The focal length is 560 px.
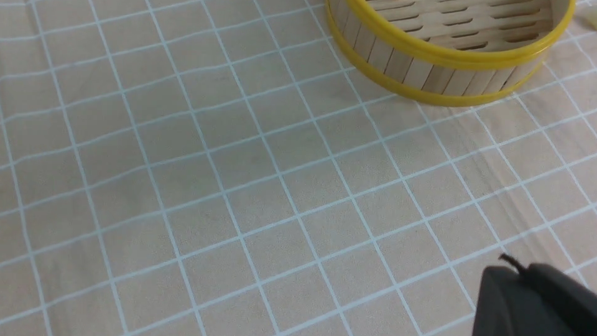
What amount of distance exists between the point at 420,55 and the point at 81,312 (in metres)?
0.321

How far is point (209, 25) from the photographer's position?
1.706 ft

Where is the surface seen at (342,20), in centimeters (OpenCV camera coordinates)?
(3.9, -13.1, 49.9)

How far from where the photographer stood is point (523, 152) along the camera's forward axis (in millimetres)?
497

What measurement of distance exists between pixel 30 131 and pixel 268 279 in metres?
0.223

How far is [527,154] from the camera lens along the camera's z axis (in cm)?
49.6

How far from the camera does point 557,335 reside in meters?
0.091

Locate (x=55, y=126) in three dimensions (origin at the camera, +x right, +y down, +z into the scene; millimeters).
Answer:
(-195, -34, 453)

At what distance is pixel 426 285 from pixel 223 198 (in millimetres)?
170

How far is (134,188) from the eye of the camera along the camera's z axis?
43.6 centimetres

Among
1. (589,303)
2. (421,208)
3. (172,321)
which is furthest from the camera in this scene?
(421,208)

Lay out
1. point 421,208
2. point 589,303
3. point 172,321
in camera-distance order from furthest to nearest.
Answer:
1. point 421,208
2. point 172,321
3. point 589,303

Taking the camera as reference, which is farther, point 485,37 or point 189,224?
point 485,37

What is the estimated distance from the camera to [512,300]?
3.92 inches

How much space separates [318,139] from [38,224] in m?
0.225

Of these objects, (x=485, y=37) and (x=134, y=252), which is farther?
(x=485, y=37)

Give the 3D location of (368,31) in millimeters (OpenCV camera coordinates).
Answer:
(59, -115, 472)

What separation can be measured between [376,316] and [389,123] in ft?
0.555

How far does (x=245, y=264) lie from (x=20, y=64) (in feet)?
0.846

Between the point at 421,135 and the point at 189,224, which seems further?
the point at 421,135

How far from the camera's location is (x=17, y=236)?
409 millimetres

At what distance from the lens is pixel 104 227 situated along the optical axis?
1.373 ft

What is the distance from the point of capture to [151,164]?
0.447 metres
